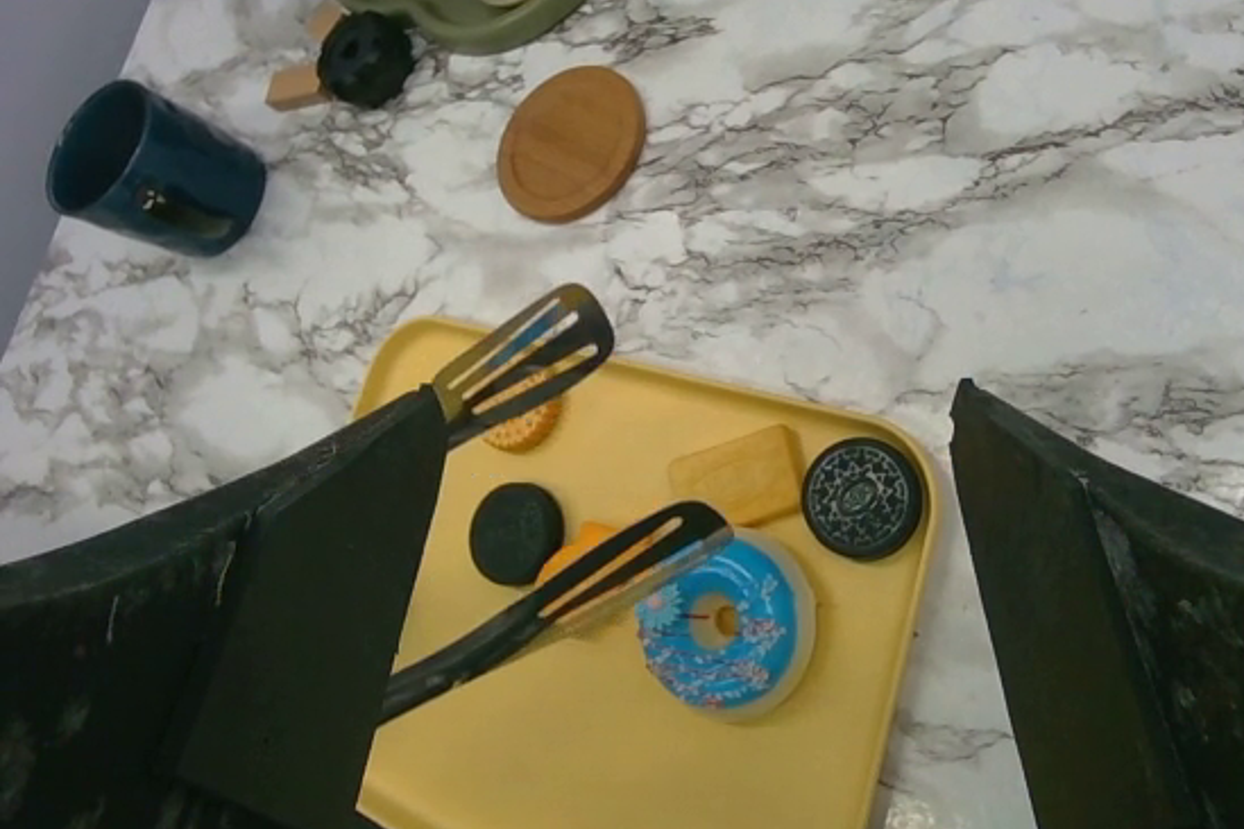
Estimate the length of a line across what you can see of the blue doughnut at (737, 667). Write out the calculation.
True size ≈ 6.4 cm
Edges: (664, 685), (806, 581)
Size in pixels = √((806 − 664)² + (685 − 581)²) = 176 px
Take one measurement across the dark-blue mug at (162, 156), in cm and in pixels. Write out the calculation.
True size ≈ 8.1 cm
Edges: (136, 236), (179, 107)
Size in pixels = √((179 − 136)² + (236 − 107)²) = 136 px
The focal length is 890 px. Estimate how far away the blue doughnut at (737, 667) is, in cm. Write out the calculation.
Depth = focal length × true size ÷ size in pixels = 890 × 6.4 ÷ 176 = 32.4 cm
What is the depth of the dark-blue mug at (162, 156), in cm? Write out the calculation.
Depth = focal length × true size ÷ size in pixels = 890 × 8.1 ÷ 136 = 53.0 cm
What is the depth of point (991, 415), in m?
0.129
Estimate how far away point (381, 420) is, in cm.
12.9
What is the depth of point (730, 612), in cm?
33.0
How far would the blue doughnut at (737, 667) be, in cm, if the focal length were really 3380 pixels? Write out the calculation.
Depth = focal length × true size ÷ size in pixels = 3380 × 6.4 ÷ 176 = 122.9 cm
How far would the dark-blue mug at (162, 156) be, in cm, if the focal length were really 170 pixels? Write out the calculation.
Depth = focal length × true size ÷ size in pixels = 170 × 8.1 ÷ 136 = 10.1 cm
